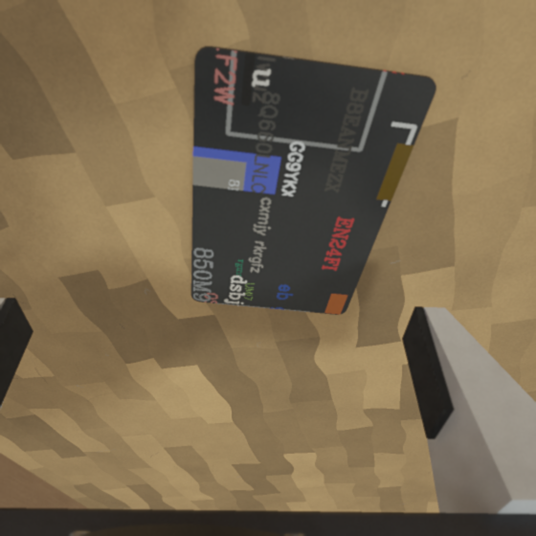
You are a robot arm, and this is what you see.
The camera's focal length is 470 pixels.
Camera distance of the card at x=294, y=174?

12.2 cm

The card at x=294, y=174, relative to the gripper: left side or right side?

Right

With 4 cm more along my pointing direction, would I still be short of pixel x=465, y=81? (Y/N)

N

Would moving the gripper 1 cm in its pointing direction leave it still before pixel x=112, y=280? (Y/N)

Y

